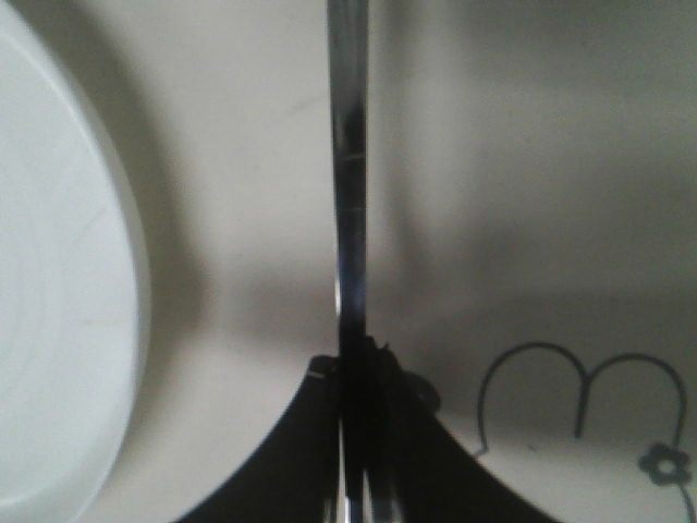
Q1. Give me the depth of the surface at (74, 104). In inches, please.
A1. Around 5.1in.

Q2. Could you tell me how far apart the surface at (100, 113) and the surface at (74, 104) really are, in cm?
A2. It's about 1.1cm.

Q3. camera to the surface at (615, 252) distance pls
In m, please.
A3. The depth is 0.127m.

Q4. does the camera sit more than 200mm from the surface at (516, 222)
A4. no

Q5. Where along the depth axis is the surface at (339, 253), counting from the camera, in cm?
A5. 11.2cm from the camera.

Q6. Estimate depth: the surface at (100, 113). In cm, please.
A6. Somewhere near 14.0cm.

